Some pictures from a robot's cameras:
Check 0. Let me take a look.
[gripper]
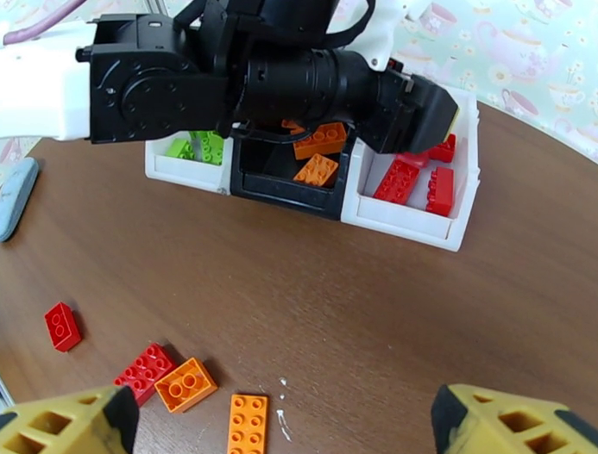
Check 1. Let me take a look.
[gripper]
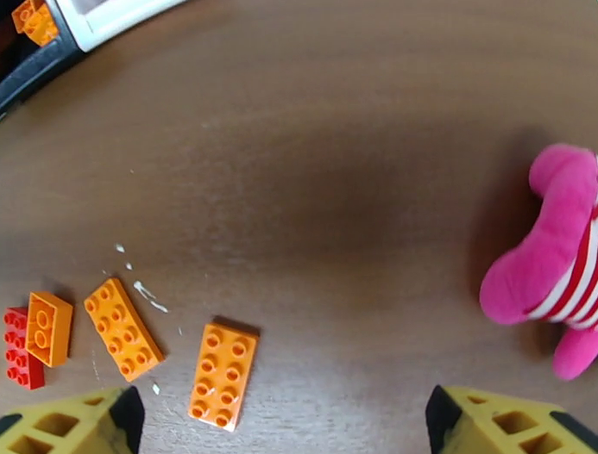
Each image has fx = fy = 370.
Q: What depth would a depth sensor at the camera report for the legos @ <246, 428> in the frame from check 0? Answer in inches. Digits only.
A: 10.7
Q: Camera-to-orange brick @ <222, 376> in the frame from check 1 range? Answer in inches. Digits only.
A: 7.7
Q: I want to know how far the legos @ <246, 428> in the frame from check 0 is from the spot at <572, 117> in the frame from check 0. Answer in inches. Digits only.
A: 23.1
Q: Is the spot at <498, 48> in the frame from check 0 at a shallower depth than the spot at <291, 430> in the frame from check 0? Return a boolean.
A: False
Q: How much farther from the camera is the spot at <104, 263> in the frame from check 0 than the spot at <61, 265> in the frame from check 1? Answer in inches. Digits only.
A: 6.2
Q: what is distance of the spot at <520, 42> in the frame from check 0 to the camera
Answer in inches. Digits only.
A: 14.8
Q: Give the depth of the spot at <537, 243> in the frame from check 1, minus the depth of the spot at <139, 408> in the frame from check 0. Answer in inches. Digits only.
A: -5.6
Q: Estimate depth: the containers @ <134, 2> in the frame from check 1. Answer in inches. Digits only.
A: 8.0
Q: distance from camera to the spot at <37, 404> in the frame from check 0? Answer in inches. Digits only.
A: 2.5
